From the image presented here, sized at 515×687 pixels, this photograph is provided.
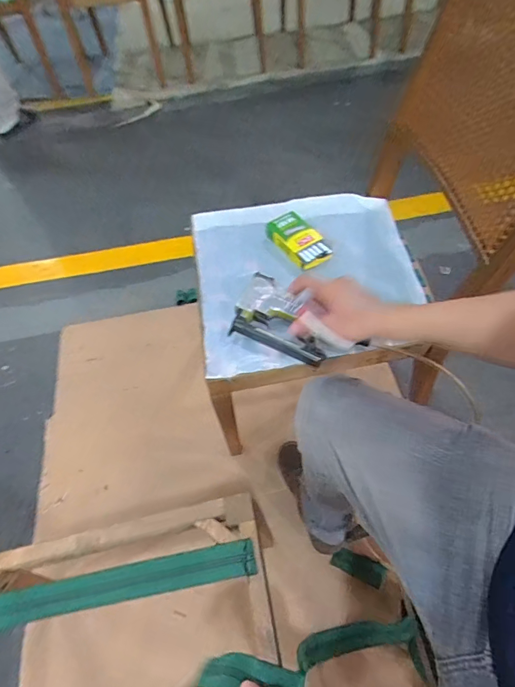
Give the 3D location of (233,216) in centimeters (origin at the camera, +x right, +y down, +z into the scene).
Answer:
(-5.4, -29.3, 92.8)

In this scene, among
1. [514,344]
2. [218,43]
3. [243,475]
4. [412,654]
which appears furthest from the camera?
[218,43]

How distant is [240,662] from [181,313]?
100.5 centimetres

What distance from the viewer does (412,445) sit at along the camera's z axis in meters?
0.50

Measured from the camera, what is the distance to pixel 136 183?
176.3 cm

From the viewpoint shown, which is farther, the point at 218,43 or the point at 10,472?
the point at 218,43

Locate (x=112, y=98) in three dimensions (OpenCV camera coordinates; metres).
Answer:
(-0.754, -1.271, 2.085)

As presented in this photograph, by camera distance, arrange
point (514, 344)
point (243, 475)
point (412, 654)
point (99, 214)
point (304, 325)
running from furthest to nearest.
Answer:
point (99, 214), point (243, 475), point (412, 654), point (304, 325), point (514, 344)

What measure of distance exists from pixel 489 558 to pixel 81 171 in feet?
6.29

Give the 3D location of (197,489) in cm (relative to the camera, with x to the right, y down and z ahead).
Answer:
(-15.3, 37.4, 102.9)

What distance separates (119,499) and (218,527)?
20.90 inches

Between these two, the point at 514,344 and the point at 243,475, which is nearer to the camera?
the point at 514,344

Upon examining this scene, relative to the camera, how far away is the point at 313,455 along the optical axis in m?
0.58

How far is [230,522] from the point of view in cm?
58.9

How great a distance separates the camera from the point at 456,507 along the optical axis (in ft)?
1.48

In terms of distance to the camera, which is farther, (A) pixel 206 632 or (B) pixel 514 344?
(A) pixel 206 632

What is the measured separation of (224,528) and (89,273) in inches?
47.27

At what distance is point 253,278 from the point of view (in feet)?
2.63

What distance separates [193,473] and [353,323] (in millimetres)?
687

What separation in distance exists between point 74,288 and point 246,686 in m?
1.35

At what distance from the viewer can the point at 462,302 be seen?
0.50 metres

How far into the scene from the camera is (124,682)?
85.7 centimetres

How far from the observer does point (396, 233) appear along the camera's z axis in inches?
32.97
